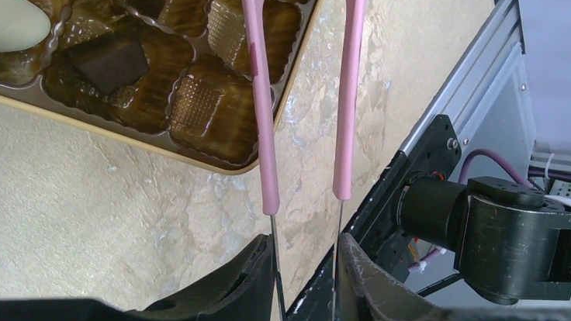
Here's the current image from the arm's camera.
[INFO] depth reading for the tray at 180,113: 15.6 cm
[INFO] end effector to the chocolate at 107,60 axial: 4.7 cm
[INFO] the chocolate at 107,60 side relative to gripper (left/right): left
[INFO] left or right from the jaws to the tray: left
